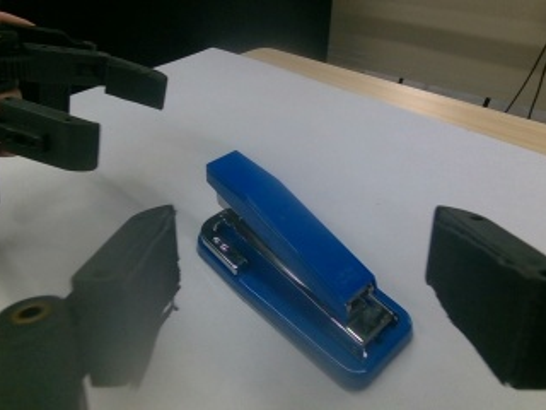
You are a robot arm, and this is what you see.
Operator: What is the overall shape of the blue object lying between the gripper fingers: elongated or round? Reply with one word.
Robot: Elongated
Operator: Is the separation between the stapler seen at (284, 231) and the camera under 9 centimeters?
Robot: no
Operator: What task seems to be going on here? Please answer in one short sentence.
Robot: A robot gripper seems to be getting ready to pick up a blue stapler.
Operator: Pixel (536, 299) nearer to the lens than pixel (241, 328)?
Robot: yes
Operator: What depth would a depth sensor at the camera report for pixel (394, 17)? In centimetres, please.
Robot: 136.1 centimeters
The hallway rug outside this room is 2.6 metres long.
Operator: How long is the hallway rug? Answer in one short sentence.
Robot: The hallway rug is 2.6 metres long.
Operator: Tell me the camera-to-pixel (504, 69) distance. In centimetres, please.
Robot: 122.7 centimeters
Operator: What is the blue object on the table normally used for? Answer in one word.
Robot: Stapling
